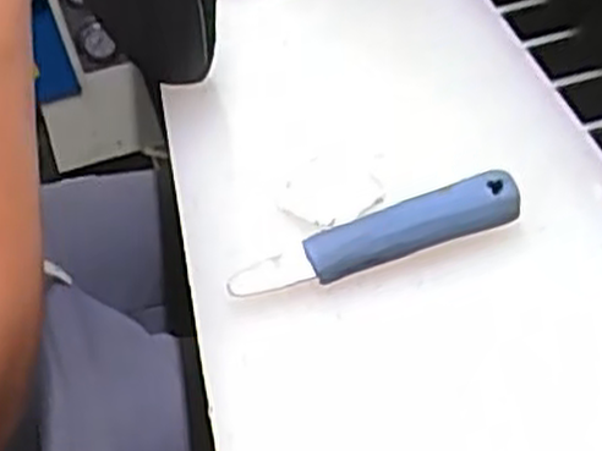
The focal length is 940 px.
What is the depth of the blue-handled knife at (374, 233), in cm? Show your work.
Opposite edges: (227, 288), (519, 189)
Actual span across the view ~ 16.2 cm
Span in the image = sqrt((519 - 227)**2 + (288 - 189)**2) = 308 px
Distance = focal length * actual span / span in the image = 940 * 16.2 / 308 = 49.4 cm
